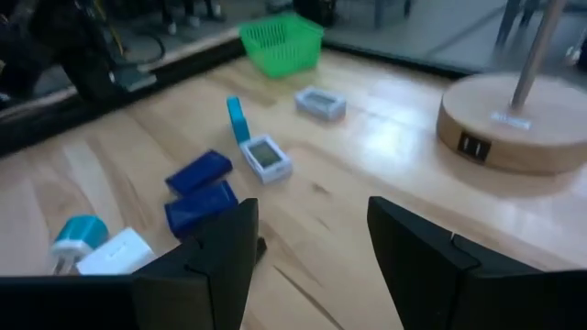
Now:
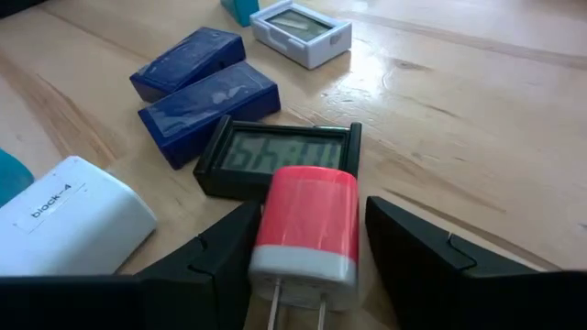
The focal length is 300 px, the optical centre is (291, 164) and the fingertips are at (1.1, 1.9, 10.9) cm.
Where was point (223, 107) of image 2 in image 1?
[206, 211]
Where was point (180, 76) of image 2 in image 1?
[190, 185]
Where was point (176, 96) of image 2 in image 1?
[185, 199]
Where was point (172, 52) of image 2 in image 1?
[189, 168]
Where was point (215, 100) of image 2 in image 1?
[203, 205]
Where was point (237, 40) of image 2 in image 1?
[226, 163]
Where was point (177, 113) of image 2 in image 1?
[183, 209]
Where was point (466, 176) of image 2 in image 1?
[314, 264]
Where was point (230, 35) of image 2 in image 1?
[224, 159]
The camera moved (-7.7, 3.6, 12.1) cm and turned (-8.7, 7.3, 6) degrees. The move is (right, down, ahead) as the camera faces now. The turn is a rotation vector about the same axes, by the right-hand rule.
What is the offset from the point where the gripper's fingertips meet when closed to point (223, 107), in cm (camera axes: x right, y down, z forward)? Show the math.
Same point in image 1: (206, 211)
Lens distortion: small
Without the rotation = (206, 211) rotated by (8.7, -7.3, -6) degrees = (168, 177)
Shift in y = 177 − 107 = 70 px
Pixels from centre = 177 − 164 = 13 px
Depth = (focal length × move down − pixels from centre × move ahead) ÷ shift = (300 × 3.6 − 13 × 12.1) ÷ 70 = (1080 − 157.3) ÷ 70 = 922.7 ÷ 70 = 13.2 cm
Right of the camera = (x − centre x) × depth ÷ focal length = (223 − 291) × 13.2 ÷ 300 = -3.0 cm
Down from the camera = (y − centre y) × depth ÷ focal length = (107 − 164) × 13.2 ÷ 300 = -2.5 cm
From the fingertips = (right, down, depth) − fingertips = (-3.0, -2.5, 13.2) − (1.1, 1.9, 10.9) = (-4.1, -4.4, 2.3) cm
Is that point where the fingertips would close? no
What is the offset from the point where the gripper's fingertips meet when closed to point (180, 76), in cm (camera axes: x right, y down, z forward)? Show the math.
Same point in image 1: (190, 185)
Lens distortion: small
Without the rotation = (190, 185) rotated by (8.7, -7.3, -6) degrees = (146, 152)
Shift in y = 152 − 76 = 76 px
Pixels from centre = 152 − 164 = -12 px
Depth = (focal length × move down − pixels from centre × move ahead) ÷ shift = (300 × 3.6 − (-12) × 12.1) ÷ 76 = (1080 − (-145.2)) ÷ 76 = 1225.2 ÷ 76 = 16.1 cm
Right of the camera = (x − centre x) × depth ÷ focal length = (180 − 291) × 16.1 ÷ 300 = -6.0 cm
Down from the camera = (y − centre y) × depth ÷ focal length = (76 − 164) × 16.1 ÷ 300 = -4.7 cm
From the fingertips = (right, down, depth) − fingertips = (-6.0, -4.7, 16.1) − (1.1, 1.9, 10.9) = (-7.1, -6.6, 5.2) cm
Is that point where the fingertips would close? no
